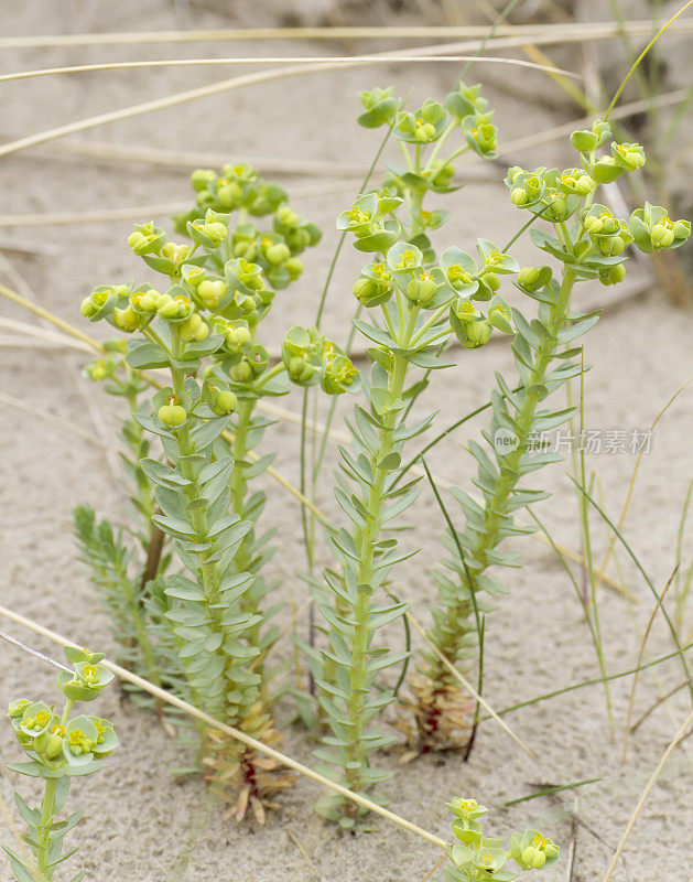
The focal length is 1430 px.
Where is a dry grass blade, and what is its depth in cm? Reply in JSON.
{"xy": [639, 663], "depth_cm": 58.8}
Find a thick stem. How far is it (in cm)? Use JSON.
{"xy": [369, 554], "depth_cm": 52.0}
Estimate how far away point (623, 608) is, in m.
0.707
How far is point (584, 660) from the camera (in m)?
0.674
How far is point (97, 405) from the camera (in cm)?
78.1
